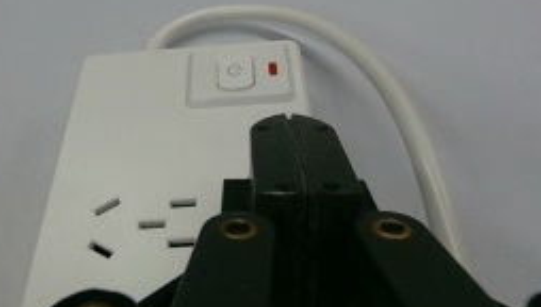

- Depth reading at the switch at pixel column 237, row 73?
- 6.5 inches
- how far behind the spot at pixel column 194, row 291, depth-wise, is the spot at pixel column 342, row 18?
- 6.6 inches
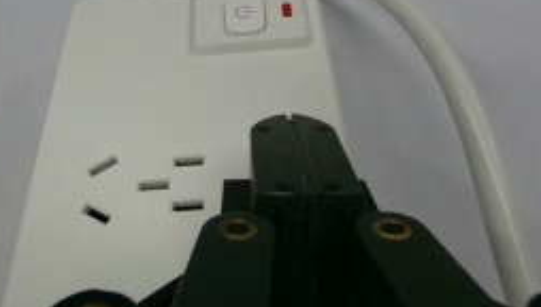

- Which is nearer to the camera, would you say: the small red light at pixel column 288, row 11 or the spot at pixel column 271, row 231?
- the spot at pixel column 271, row 231
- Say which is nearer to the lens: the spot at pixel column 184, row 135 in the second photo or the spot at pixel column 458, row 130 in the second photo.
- the spot at pixel column 184, row 135 in the second photo
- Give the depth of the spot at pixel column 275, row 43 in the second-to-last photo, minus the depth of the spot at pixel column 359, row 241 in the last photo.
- 4.2 inches
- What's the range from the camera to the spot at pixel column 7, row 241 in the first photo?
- 6.3 inches
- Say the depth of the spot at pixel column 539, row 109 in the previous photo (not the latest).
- 7.5 inches
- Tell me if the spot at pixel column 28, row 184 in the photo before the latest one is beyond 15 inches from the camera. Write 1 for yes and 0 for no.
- 0
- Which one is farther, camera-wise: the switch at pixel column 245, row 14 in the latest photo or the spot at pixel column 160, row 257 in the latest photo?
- the switch at pixel column 245, row 14 in the latest photo
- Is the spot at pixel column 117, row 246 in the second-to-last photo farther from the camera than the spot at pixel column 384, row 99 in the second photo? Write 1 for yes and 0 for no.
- 0
